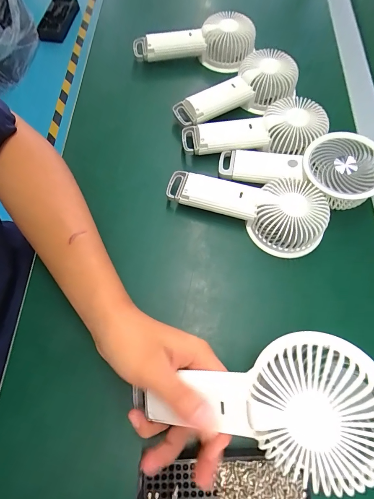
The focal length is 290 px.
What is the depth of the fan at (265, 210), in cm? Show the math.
Edges: (166, 197), (330, 209)
Real size: about 19.0 cm
Apparent size = sqrt((330 - 166)^2 + (209 - 197)^2) = 164 px
Distance = focal length * real size / apparent size = 290 * 19.0 / 164 = 33.6 cm
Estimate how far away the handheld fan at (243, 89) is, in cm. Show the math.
Edges: (185, 126), (290, 56)
Real size: about 17.4 cm
Apparent size = sqrt((290 - 185)^2 + (126 - 56)^2) = 126 px
Distance = focal length * real size / apparent size = 290 * 17.4 / 126 = 40.0 cm
